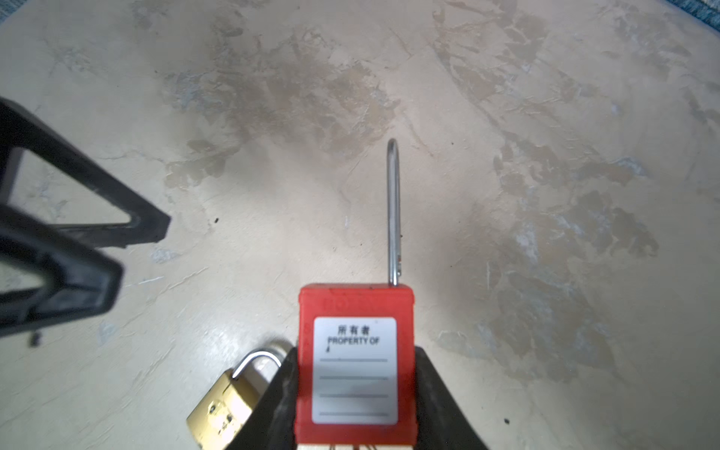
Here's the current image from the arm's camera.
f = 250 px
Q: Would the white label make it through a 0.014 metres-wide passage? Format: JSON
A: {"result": false}
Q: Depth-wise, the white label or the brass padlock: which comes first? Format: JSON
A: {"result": "white label"}
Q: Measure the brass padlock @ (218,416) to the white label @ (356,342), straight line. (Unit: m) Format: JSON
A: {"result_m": 0.16}
